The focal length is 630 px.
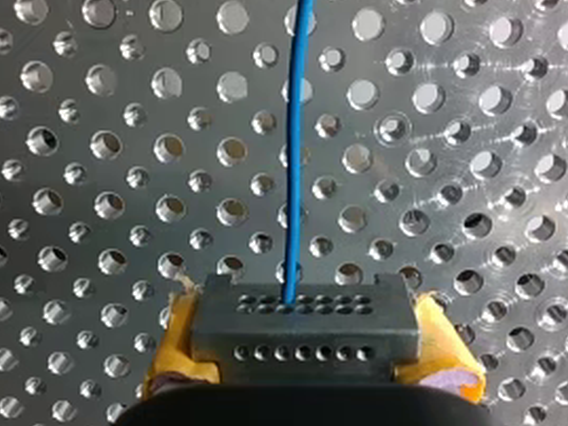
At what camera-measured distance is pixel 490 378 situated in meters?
0.223

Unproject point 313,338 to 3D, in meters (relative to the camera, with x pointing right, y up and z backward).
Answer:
(0.006, -0.023, -0.117)

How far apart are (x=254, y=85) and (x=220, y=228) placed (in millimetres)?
48

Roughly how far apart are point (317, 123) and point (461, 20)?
0.052m

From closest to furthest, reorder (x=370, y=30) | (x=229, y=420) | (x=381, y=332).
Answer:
(x=229, y=420) → (x=381, y=332) → (x=370, y=30)

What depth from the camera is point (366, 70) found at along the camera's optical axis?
193 millimetres

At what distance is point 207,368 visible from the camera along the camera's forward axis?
121mm

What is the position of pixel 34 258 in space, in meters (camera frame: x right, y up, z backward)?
(-0.084, -0.015, -0.217)

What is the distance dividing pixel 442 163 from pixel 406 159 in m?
0.011

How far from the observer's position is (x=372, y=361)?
12.0 centimetres

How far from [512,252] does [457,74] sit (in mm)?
62

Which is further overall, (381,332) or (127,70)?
(127,70)

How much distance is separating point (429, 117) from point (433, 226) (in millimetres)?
36

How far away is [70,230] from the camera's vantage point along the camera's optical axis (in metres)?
0.213

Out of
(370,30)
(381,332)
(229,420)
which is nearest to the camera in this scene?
(229,420)

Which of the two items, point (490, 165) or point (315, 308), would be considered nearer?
point (315, 308)

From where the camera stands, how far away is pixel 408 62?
19.4 centimetres

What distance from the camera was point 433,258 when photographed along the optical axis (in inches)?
8.34

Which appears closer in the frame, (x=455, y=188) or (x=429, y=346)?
(x=429, y=346)

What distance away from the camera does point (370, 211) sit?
207mm

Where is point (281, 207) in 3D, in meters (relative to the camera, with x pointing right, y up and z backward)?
(-0.001, 0.002, -0.207)

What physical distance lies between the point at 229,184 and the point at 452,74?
77mm

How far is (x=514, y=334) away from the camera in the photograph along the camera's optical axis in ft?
0.727
